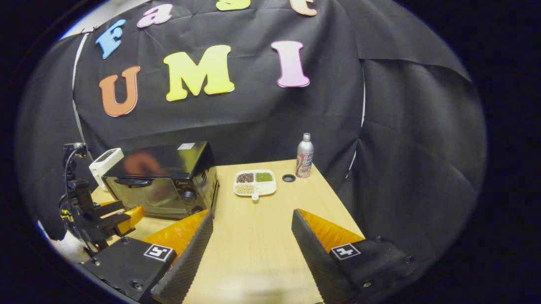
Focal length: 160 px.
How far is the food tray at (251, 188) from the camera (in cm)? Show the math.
Actual span ≈ 15.8 cm
Edges: (233, 185), (276, 185)
Span in the image = 276 − 233 = 43 px
Depth = focal length × actual span / span in the image = 160 × 15.8 / 43 = 58.8 cm
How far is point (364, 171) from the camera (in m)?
0.734
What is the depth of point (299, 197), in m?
0.495
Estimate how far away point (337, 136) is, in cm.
77.3
